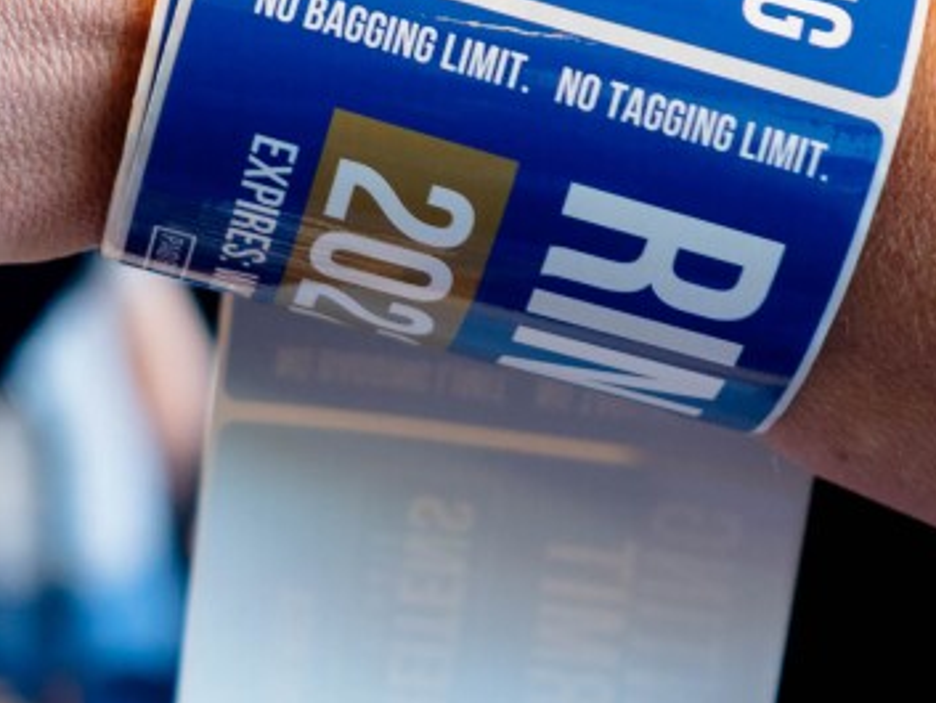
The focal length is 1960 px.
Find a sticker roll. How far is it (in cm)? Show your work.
Location: (518, 110)
Edge pixels: (152, 38), (876, 181)
Size in the image = sqrt((876 - 152)**2 + (181 - 38)**2) = 738 px
Physical size ~ 10.0 cm
Depth = focal length * physical size / size in the image = 1960 * 10.0 / 738 = 26.6 cm
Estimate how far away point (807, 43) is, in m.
0.265
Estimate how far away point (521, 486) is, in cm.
33.0
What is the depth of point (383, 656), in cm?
32.8
